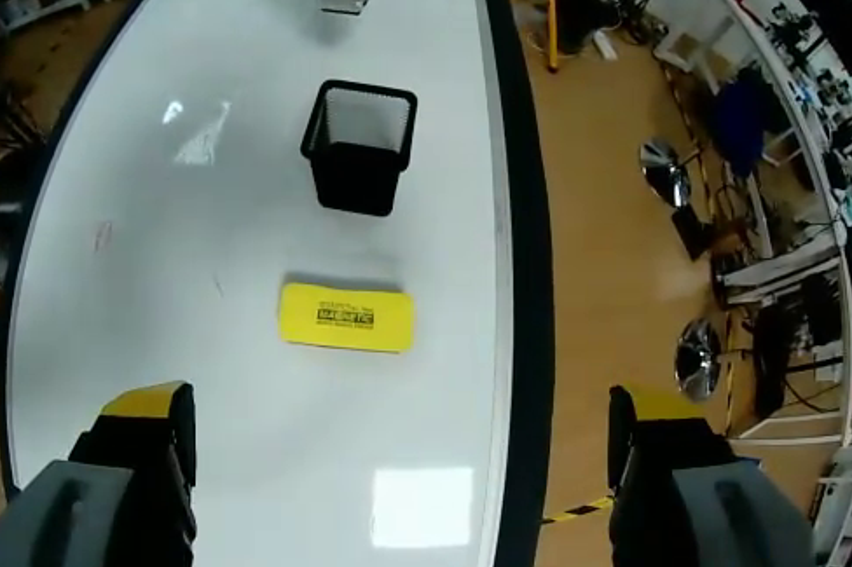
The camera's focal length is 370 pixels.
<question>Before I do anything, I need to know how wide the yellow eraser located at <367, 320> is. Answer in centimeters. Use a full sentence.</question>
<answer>The true width of the yellow eraser located at <367, 320> is 4.7 cm.</answer>
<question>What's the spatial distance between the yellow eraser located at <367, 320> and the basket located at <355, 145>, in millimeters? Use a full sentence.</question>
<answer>The yellow eraser located at <367, 320> and the basket located at <355, 145> are 167 mm apart.</answer>
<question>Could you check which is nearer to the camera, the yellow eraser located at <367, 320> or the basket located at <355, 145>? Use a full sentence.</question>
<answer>Comparing how far the yellow eraser located at <367, 320> and the basket located at <355, 145> are from the camera, the nearer is the yellow eraser.</answer>
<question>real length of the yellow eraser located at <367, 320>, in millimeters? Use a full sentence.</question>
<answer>The true length of the yellow eraser located at <367, 320>, not its pixel size, is 108 mm.</answer>
